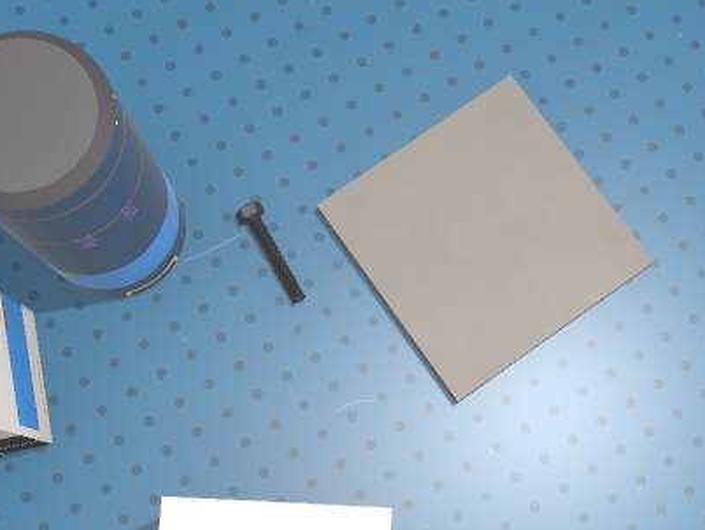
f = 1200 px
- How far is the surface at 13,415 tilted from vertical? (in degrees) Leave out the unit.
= 0
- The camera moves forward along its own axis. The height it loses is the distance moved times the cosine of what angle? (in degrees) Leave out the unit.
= 13
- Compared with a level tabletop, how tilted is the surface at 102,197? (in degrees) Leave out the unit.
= 90
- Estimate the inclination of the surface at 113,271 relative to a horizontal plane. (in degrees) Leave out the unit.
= 90
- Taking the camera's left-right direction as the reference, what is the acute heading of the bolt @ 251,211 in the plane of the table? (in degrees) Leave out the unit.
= 61
